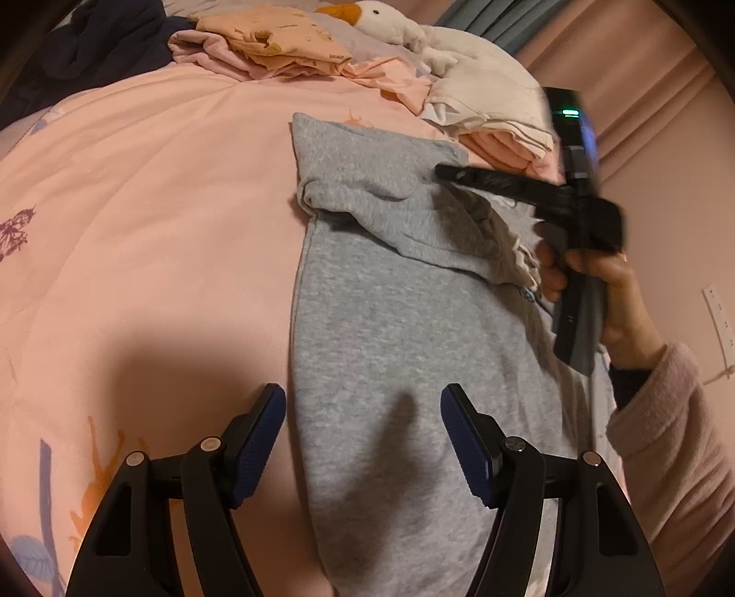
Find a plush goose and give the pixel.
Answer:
(391,21)

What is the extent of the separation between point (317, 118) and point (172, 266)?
0.218 m

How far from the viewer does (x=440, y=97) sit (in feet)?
1.164

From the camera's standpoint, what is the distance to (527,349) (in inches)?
8.76

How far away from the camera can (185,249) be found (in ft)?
0.398

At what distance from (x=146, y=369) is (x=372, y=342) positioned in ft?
0.365

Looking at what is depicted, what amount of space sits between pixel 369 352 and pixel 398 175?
0.491 ft

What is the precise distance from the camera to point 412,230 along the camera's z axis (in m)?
0.199

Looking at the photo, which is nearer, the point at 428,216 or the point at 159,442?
the point at 159,442

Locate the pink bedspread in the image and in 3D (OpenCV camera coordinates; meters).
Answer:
(137, 229), at (-0.123, -0.046, 0.109)

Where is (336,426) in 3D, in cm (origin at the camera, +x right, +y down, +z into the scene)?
(-1.3, 4.8, 11.5)

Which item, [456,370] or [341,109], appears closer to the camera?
[456,370]

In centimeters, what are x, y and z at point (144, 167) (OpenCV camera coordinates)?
(-14.5, -9.6, 12.2)

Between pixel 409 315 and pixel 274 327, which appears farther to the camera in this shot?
pixel 409 315

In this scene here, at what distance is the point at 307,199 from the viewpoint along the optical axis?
15.9 cm

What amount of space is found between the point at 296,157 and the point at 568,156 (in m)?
0.200

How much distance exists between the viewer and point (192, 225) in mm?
128

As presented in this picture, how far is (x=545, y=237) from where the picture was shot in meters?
0.190

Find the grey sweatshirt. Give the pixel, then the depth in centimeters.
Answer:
[391, 345], 15.1 centimeters

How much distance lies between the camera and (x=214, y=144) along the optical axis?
0.515ft
